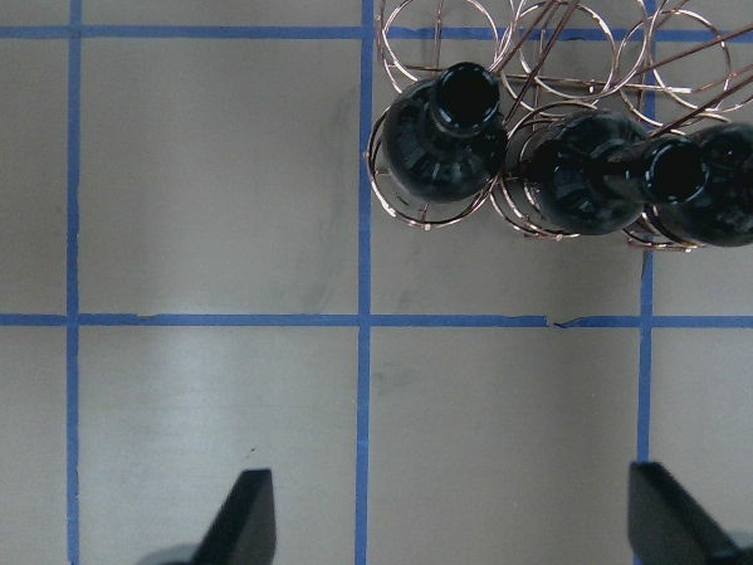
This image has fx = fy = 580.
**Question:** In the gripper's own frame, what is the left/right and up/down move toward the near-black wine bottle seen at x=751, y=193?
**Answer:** right: 6.5 inches, up: 3.2 inches

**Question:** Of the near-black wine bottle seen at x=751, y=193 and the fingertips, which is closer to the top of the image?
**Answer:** the near-black wine bottle seen at x=751, y=193

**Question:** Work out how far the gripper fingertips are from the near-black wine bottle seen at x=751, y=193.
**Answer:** 9.3 inches

